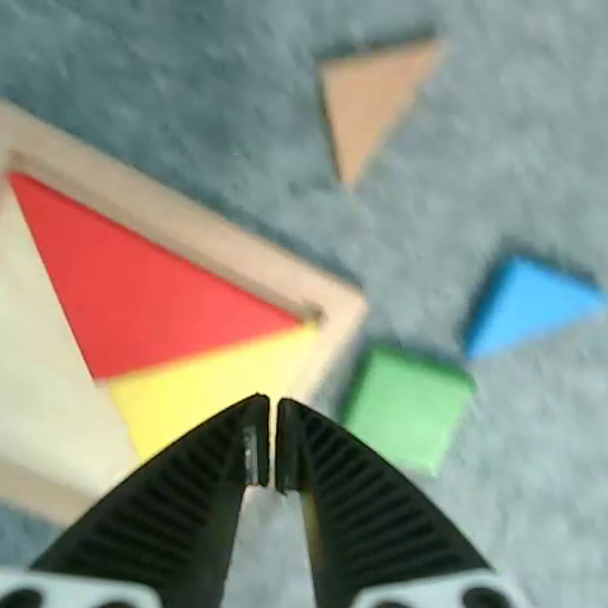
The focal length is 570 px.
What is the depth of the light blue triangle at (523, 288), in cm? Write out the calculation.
Physical size ≈ 2.6 cm
Endpoints: (513, 258), (540, 336)
Size in pixels = √((540 - 513)² + (336 - 258)²) = 83 px
Depth = focal length · physical size / size in pixels = 570 · 2.6 / 83 = 17.9 cm
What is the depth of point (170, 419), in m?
0.183
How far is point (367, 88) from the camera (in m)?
0.156
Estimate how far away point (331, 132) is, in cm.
16.4
